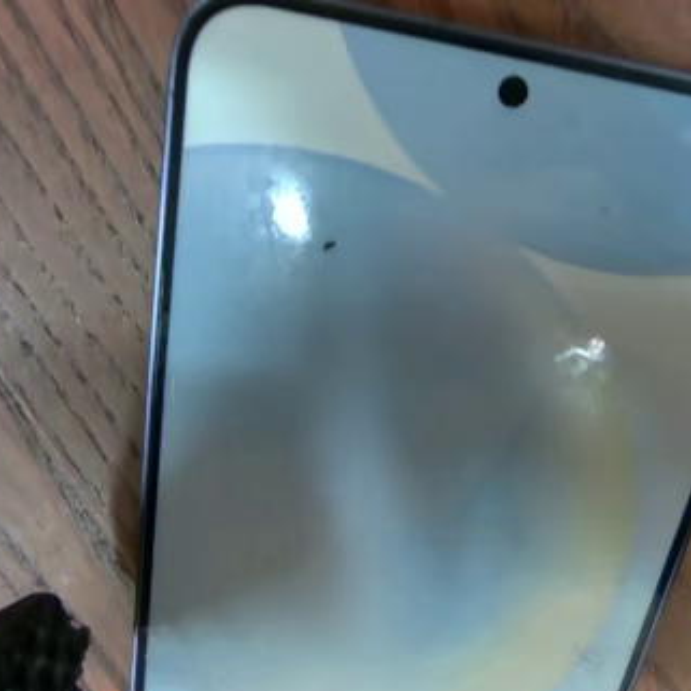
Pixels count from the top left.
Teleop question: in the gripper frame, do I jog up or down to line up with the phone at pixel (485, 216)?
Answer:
up
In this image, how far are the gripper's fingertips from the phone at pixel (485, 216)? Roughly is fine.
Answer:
roughly 6 centimetres
